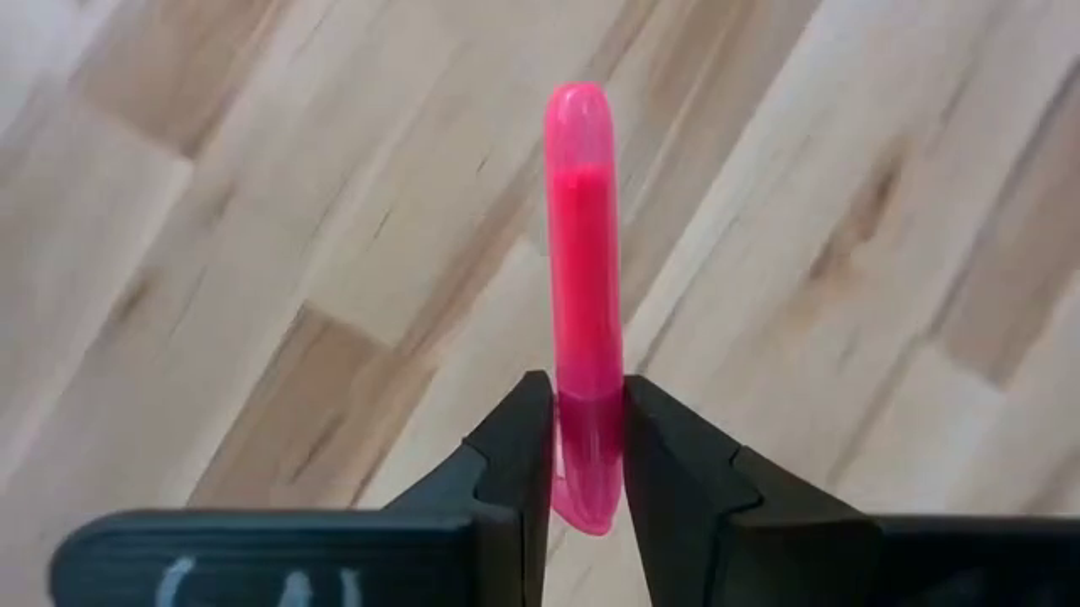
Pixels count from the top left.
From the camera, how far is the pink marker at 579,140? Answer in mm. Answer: Looks like 78 millimetres.
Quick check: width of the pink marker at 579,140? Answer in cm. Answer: 1.0 centimetres, roughly.
